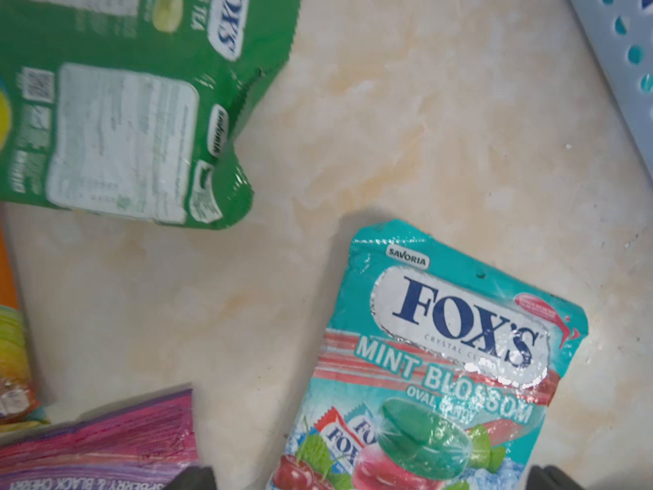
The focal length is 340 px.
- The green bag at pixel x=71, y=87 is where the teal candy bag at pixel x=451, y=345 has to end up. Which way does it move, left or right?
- left
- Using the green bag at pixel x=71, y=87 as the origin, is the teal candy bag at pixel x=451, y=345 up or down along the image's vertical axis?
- down
